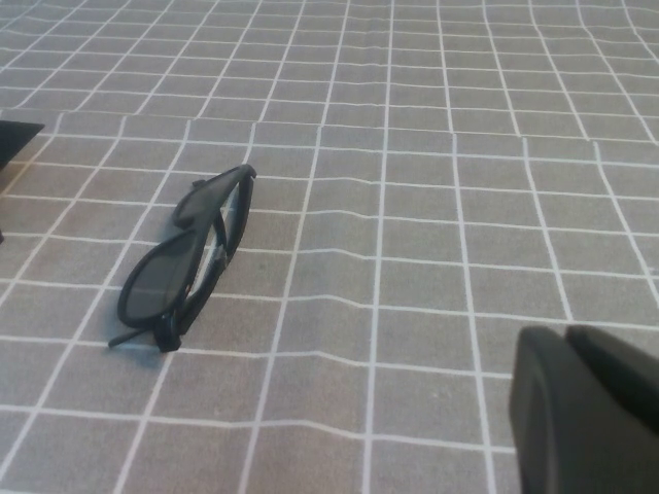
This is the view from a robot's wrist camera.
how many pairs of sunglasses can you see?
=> There is one pair of sunglasses.
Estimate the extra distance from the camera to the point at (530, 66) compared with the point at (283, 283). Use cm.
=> Roughly 24.2cm farther from the camera.
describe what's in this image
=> A pair of folded black sunglasses sits on a grey surface with a white grid pattern, with dark objects partly visible at the left edge and bottom right corner.
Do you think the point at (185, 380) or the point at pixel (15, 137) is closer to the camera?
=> I'd say the point at (185, 380).
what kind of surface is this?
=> grey surface with white grid lines
